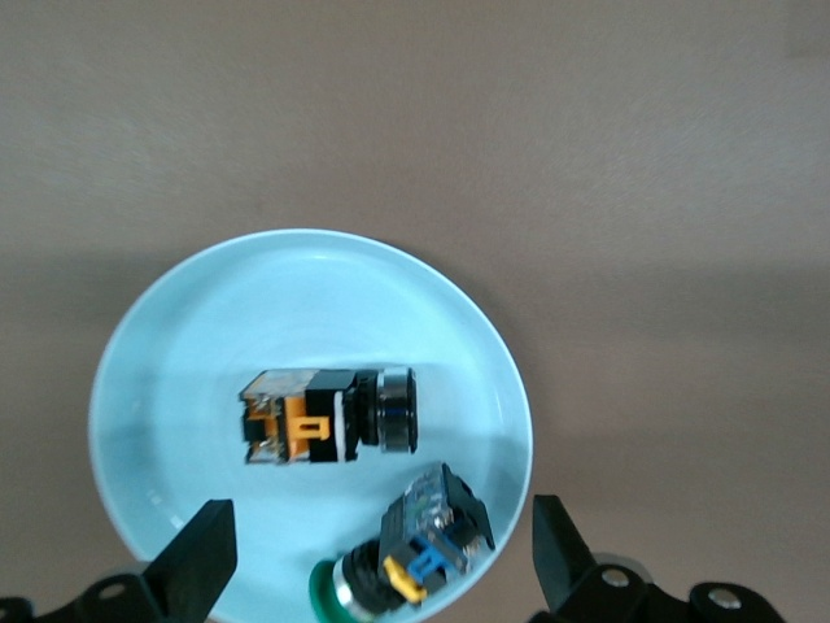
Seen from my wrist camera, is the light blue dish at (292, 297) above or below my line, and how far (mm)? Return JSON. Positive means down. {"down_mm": -66}
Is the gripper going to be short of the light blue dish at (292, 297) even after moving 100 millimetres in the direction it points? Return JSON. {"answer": false}
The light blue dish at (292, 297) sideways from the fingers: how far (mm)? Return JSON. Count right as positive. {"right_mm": -43}
